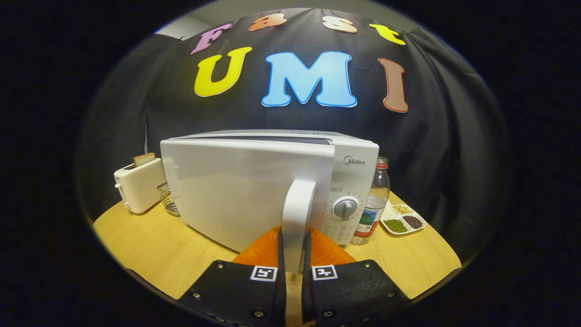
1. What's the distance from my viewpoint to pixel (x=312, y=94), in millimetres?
I'd say 475 millimetres.
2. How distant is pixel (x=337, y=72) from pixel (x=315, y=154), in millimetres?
Around 536 millimetres.
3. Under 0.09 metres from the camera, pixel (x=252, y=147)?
No
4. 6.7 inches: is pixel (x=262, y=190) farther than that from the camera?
No
